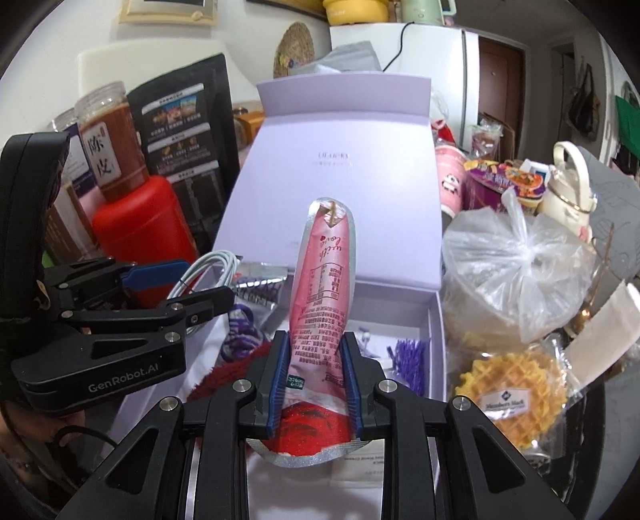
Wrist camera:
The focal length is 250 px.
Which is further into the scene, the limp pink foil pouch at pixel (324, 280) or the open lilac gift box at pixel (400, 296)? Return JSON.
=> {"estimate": "open lilac gift box"}
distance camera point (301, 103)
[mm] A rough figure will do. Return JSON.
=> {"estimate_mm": 268}
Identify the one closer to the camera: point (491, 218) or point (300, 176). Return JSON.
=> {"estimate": "point (491, 218)"}
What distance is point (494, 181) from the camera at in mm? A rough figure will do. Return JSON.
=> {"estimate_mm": 246}
